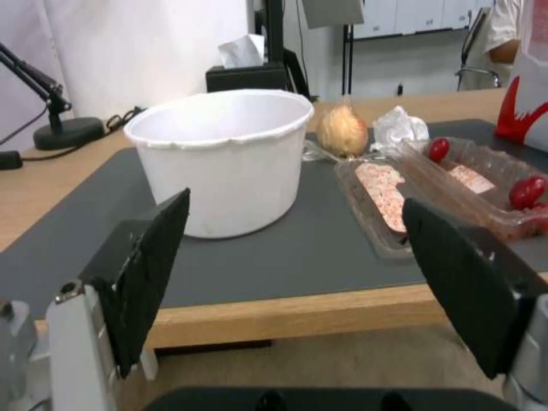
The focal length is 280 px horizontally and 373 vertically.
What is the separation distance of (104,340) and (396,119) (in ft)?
1.671

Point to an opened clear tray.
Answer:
(434, 188)

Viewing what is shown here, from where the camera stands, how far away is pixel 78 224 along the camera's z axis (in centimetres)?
35.9

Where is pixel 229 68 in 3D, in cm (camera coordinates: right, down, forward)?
(-11.4, -26.7, 71.2)

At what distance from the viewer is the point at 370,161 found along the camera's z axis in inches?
16.84

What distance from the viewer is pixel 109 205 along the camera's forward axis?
0.393m

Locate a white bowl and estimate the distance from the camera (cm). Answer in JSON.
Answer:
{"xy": [229, 159], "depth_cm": 27.0}

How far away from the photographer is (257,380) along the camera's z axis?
1066 mm

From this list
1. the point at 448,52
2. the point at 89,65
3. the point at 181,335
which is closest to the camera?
the point at 181,335

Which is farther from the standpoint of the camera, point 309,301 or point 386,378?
point 386,378

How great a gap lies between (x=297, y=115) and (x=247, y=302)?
0.719ft

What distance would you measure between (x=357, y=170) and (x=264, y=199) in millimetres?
164

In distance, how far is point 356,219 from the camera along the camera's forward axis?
1.090 ft

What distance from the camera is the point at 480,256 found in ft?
0.270

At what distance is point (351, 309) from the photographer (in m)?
0.234

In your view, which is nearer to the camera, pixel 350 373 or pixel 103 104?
pixel 103 104

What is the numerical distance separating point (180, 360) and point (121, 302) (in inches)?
48.34

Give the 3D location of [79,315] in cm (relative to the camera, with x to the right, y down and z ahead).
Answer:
(-4.6, 1.9, 6.5)

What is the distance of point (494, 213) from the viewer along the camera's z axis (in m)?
0.272

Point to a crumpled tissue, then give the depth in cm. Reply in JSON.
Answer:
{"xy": [400, 127], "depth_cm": 48.8}
